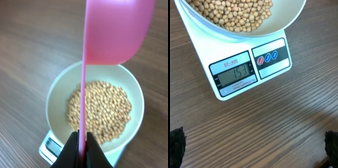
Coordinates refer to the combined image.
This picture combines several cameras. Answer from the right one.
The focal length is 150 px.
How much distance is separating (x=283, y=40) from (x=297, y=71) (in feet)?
0.250

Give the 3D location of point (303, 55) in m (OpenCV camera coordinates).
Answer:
(0.103, -0.060, 0.314)

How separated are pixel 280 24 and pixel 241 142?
20.6cm

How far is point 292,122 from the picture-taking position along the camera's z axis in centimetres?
31.4

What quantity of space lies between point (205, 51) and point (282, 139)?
0.223 meters

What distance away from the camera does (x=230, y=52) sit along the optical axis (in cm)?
23.3

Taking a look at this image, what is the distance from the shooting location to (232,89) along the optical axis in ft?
0.803

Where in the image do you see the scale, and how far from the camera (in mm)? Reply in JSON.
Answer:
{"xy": [244, 70], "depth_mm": 248}

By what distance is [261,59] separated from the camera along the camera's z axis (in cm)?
25.7

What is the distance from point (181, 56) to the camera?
0.228 metres

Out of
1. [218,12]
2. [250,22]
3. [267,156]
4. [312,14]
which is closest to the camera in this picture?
[218,12]

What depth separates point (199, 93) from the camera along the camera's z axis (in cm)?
24.1

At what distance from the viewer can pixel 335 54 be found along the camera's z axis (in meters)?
0.350

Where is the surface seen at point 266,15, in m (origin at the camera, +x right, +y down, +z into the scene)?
(0.018, -0.100, 0.221)

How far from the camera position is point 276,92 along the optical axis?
294mm

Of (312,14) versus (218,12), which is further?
(312,14)

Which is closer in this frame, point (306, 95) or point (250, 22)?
point (250, 22)

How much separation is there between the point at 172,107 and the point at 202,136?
0.210 feet
